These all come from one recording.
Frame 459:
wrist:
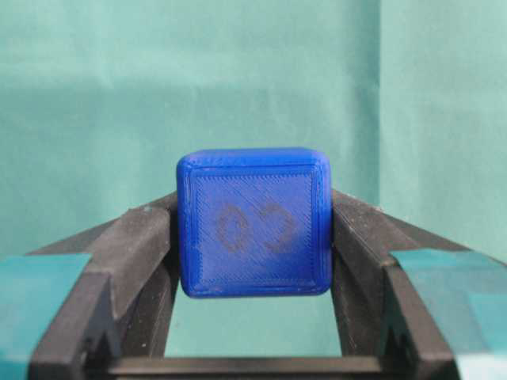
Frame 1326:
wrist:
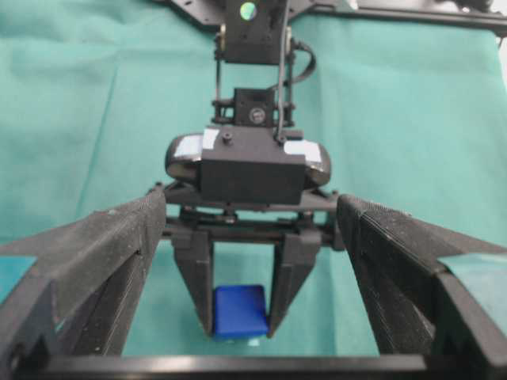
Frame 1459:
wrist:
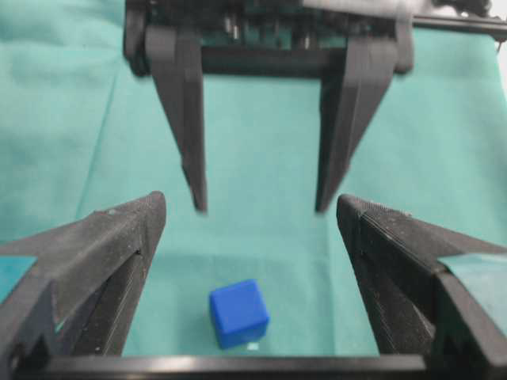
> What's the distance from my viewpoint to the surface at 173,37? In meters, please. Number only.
0.201
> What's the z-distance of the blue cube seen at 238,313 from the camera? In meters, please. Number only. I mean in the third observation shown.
0.397
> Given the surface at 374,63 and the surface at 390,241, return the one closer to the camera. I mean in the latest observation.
surface at 390,241
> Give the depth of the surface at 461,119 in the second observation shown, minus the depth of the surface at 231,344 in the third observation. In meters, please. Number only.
0.169
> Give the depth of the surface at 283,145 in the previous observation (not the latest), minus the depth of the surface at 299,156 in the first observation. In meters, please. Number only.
0.149
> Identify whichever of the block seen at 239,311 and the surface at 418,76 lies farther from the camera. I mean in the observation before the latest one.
surface at 418,76
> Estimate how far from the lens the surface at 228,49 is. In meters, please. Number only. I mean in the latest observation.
0.210
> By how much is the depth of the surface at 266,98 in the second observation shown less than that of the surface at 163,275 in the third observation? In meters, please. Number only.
0.135
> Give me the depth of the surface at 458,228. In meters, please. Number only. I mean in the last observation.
0.505
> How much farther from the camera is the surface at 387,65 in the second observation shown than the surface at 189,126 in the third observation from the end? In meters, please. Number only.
0.318
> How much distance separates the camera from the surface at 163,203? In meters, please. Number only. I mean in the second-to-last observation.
0.161
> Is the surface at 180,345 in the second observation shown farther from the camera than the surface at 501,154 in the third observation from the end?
yes
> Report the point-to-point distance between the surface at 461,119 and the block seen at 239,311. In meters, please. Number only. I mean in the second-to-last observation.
0.361
